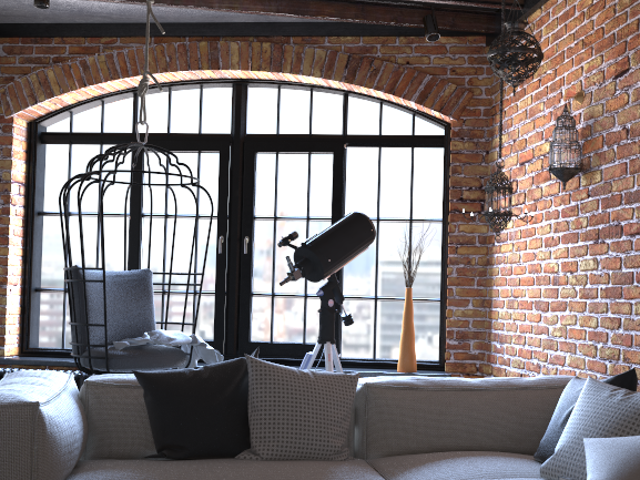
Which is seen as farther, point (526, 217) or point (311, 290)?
point (311, 290)

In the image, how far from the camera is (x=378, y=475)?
11.1ft

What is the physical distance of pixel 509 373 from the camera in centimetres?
554

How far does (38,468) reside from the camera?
2.96m

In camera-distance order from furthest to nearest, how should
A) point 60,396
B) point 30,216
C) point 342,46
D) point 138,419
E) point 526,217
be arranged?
1. point 30,216
2. point 342,46
3. point 526,217
4. point 138,419
5. point 60,396

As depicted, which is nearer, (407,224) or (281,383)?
(281,383)

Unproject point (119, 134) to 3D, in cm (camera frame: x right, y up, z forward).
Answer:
(-136, 72, 684)

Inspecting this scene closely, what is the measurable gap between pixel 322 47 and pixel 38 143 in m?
2.09

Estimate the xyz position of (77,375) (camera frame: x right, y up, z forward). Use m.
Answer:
(-1.51, -0.85, 6.24)

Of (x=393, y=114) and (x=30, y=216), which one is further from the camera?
(x=393, y=114)

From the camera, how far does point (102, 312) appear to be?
5.00 metres

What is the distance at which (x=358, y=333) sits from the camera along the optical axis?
4411 centimetres

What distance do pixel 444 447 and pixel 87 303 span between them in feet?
6.35

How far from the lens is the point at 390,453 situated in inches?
149

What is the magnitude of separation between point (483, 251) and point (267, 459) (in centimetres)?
299

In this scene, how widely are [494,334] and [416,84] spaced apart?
5.38 feet

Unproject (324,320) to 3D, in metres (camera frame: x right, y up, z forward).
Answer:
(0.03, -0.45, 5.40)

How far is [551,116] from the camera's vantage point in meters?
5.06

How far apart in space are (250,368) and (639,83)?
6.58ft

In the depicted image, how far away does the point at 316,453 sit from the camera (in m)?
3.50

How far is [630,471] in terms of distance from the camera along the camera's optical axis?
2.62 metres

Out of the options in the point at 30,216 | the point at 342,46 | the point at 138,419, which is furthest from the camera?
the point at 30,216

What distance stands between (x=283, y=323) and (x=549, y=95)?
39533 mm
